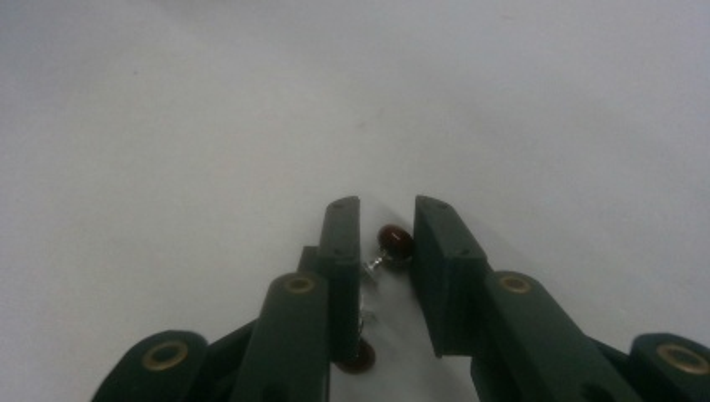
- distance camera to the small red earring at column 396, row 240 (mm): 86
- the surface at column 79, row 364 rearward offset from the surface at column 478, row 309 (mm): 34
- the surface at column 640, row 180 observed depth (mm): 119
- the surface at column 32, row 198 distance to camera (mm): 121
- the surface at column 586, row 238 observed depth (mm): 112
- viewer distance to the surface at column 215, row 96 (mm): 136
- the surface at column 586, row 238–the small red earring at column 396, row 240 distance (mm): 67
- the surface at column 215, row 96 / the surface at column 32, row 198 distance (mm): 69
